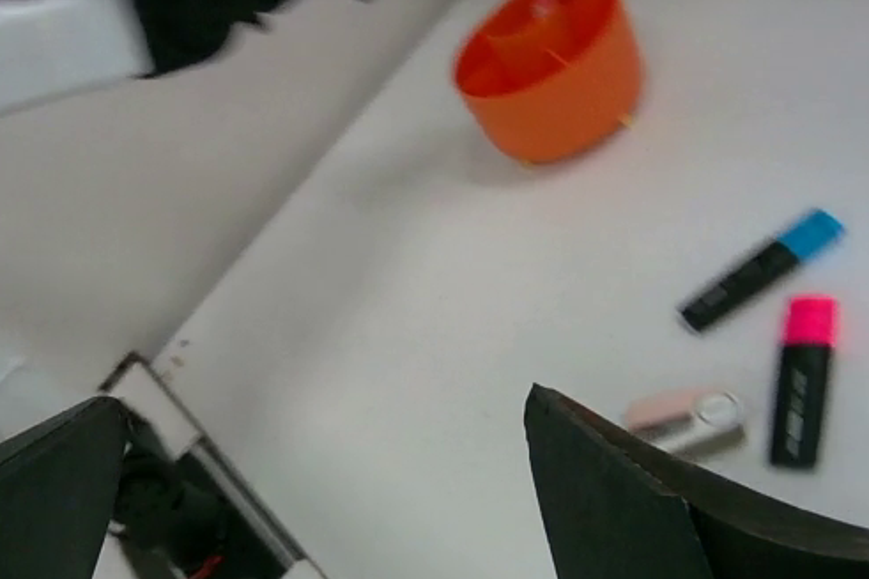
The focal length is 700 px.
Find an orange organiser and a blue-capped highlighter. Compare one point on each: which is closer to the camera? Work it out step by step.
Orange organiser: pixel (547, 82), depth ≈ 53.4 cm
Blue-capped highlighter: pixel (818, 227), depth ≈ 43.0 cm
Comparison: 43.0 < 53.4
Closer to the camera: blue-capped highlighter
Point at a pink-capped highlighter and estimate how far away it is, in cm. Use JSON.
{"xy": [811, 319], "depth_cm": 40.0}
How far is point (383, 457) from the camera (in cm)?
54.7
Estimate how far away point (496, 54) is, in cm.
58.1
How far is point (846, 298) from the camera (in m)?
0.41
